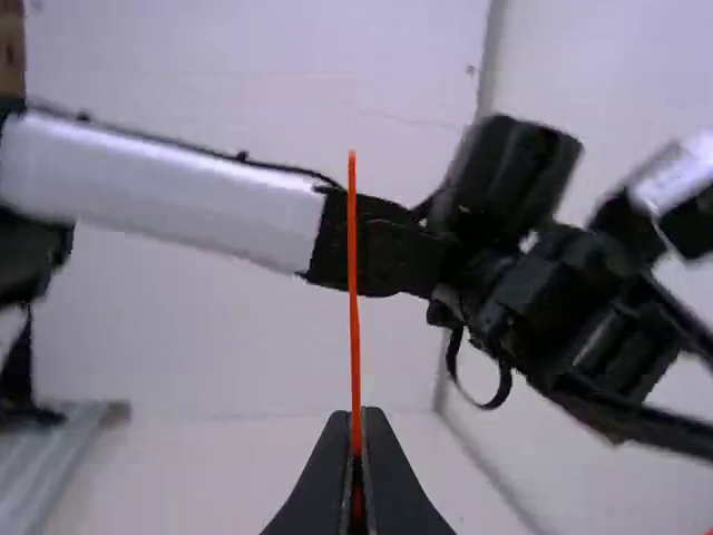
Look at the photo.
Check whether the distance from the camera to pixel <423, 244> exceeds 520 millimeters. No
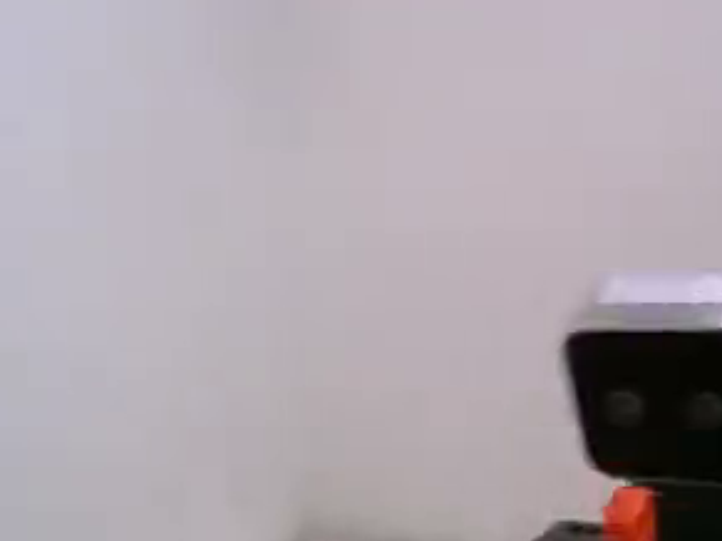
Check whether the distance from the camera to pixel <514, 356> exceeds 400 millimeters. Yes
